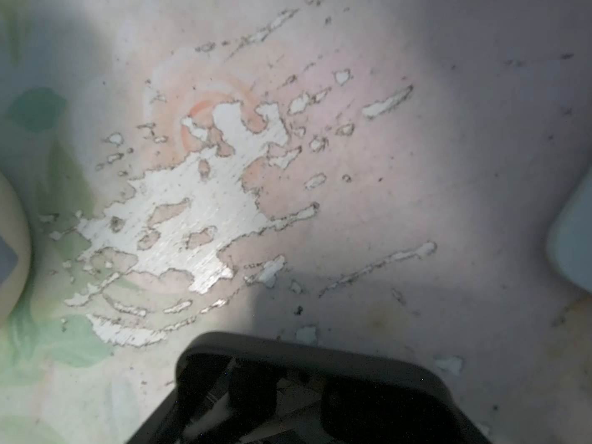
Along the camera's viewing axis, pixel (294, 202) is 9.7 cm out.
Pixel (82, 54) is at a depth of 10.7 cm.
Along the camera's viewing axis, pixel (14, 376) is 12.6 cm out.
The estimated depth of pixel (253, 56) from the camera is 9.5 cm.
